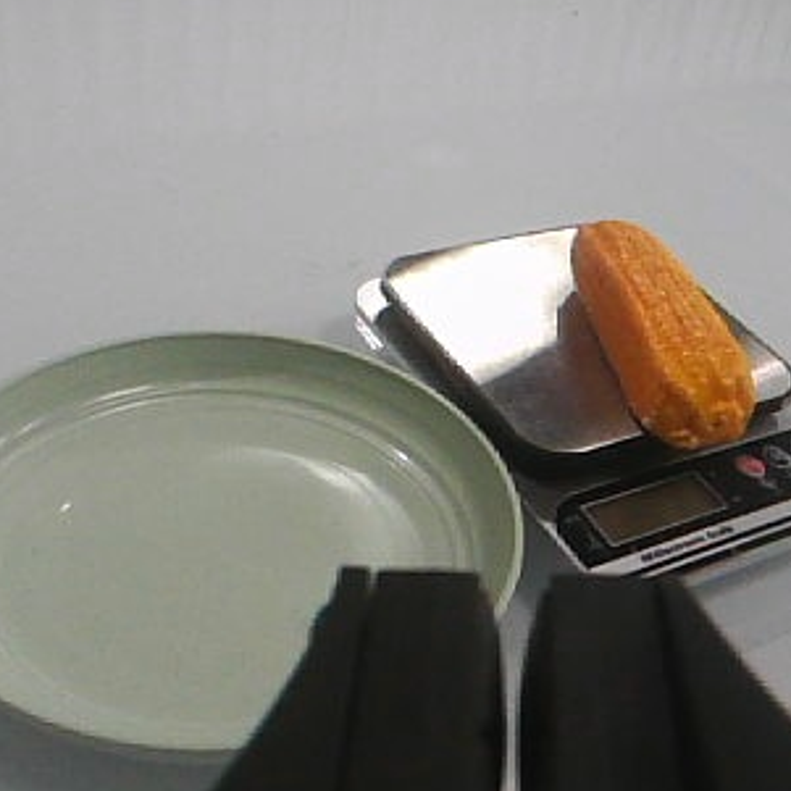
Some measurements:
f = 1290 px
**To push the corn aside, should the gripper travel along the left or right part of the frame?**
Right.

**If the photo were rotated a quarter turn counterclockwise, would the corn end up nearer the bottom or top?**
Top.

